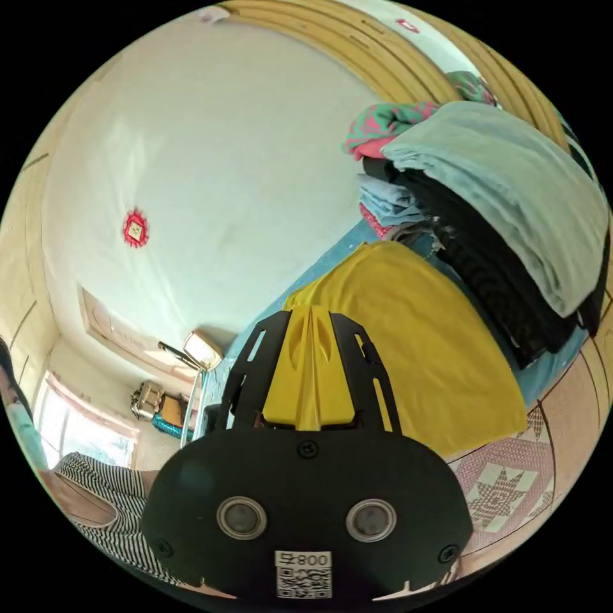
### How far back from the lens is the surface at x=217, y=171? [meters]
0.738 meters.

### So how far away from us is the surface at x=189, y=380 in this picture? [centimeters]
255.2 centimeters.

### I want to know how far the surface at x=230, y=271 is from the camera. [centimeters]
120.1 centimeters.

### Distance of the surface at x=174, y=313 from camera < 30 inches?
No.

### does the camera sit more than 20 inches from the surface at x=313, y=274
Yes.

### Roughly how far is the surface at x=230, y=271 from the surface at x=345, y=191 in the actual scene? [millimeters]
929 millimeters.

